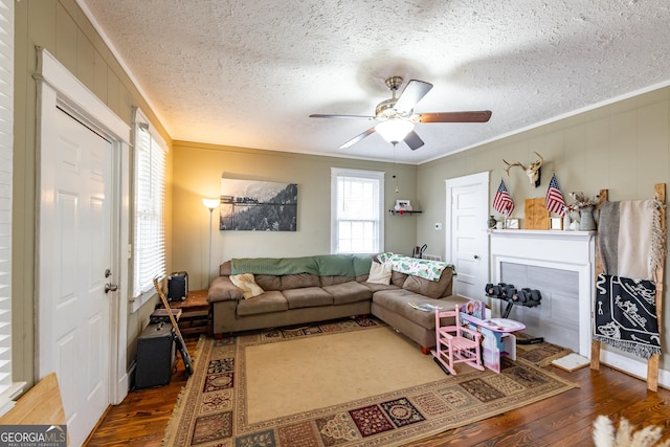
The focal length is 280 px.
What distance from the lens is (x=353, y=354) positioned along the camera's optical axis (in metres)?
3.00

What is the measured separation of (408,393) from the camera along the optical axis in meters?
2.31

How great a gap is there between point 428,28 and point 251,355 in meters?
3.25

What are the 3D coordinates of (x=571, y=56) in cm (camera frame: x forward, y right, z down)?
(207, 176, -125)

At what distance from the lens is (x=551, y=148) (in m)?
3.30

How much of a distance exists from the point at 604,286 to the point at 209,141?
507cm

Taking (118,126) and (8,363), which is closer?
(8,363)

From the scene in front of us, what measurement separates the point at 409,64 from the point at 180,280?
11.4 feet

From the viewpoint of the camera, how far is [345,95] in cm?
268

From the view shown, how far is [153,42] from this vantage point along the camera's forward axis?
1.94 m

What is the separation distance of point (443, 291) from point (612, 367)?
1.71 metres

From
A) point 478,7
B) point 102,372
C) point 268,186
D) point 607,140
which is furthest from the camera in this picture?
point 268,186

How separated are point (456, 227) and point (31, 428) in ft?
15.7

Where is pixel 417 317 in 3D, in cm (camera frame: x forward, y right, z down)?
(307, 91, 104)

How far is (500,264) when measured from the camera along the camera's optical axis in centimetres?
381

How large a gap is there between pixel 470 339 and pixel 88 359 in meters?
3.33

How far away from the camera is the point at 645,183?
2549 mm

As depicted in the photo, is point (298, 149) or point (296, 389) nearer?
point (296, 389)

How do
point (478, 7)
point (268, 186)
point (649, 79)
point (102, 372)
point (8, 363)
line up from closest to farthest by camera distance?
point (8, 363)
point (478, 7)
point (102, 372)
point (649, 79)
point (268, 186)

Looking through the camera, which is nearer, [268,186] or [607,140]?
[607,140]

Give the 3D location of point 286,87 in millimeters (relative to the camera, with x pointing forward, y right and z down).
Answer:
(2531, -442, -1236)

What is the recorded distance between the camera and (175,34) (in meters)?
1.85

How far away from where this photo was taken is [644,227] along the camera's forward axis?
8.15 feet
